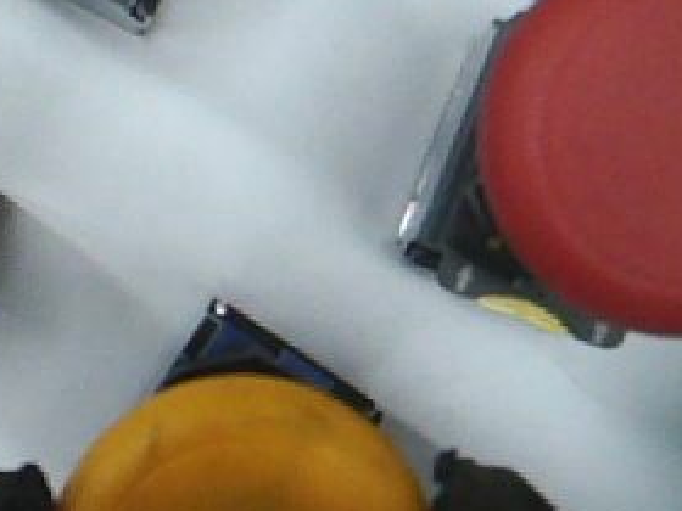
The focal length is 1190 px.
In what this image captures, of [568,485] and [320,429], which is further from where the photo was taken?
[568,485]

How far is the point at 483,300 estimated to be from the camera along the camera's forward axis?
0.499ft

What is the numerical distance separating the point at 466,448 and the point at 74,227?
7.1 cm

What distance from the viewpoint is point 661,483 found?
191 mm

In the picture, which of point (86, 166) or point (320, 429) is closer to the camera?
point (320, 429)

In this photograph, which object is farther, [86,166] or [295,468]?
[86,166]

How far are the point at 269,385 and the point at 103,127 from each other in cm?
8.0

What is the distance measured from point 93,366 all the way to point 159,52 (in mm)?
50

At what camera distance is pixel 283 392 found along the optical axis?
0.118m

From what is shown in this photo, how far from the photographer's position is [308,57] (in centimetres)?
18.8

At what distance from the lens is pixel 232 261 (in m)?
0.186

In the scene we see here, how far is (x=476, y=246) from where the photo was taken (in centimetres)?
15.0

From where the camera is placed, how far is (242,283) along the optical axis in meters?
0.187

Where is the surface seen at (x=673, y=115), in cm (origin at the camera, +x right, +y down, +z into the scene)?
(3.1, -1.3, 11.4)

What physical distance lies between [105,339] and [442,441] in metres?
0.055

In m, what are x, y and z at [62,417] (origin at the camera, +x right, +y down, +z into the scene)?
(-0.044, 0.025, 0.184)

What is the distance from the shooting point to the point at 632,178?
0.375ft

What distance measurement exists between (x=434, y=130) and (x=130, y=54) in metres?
0.049

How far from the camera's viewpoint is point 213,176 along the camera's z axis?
18.6cm

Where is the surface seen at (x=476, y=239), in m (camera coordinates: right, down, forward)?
(0.017, -0.002, 0.150)
